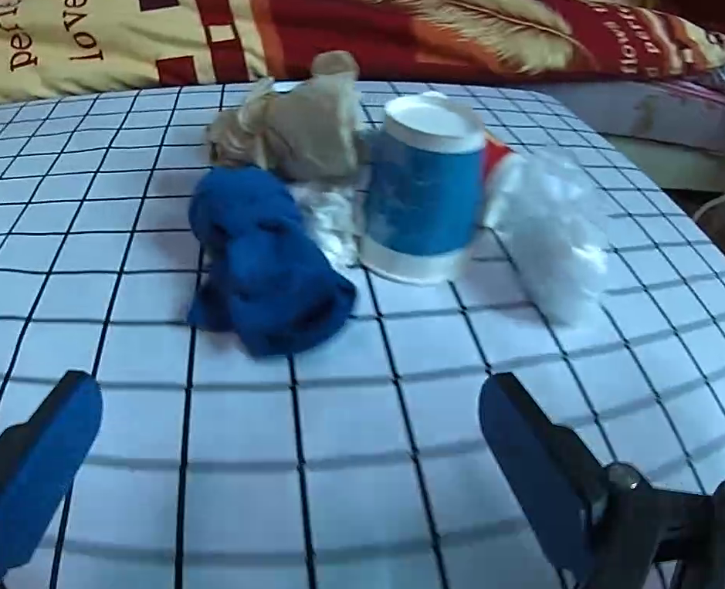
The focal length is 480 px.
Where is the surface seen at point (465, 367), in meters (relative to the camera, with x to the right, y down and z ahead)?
(0.049, 0.035, 0.218)

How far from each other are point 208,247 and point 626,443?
23.0 centimetres

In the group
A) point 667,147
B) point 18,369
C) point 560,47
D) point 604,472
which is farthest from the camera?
point 667,147

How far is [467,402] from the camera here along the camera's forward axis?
20.4 cm

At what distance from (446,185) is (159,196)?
191 mm

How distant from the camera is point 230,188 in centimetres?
22.4

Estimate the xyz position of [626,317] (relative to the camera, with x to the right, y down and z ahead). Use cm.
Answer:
(15.8, 1.7, 25.0)

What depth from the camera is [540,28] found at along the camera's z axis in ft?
1.75

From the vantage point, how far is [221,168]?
0.24 metres

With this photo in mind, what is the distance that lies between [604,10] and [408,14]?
37.0 centimetres

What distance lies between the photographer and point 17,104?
38.7 cm

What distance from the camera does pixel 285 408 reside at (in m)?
0.19

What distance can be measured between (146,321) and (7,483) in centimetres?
16.4

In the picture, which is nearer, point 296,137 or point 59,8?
point 296,137

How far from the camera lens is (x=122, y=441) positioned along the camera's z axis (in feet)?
0.55

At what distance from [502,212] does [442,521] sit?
17.3 cm

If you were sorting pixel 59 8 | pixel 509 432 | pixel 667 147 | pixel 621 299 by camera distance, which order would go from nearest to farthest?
1. pixel 509 432
2. pixel 621 299
3. pixel 59 8
4. pixel 667 147

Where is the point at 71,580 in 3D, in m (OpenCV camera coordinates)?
(-0.095, 0.106, 0.121)

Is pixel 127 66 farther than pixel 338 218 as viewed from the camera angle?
Yes

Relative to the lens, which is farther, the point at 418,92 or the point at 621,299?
the point at 418,92

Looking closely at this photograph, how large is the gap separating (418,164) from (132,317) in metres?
0.16

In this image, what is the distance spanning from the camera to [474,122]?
224 mm

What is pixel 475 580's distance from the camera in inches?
5.74
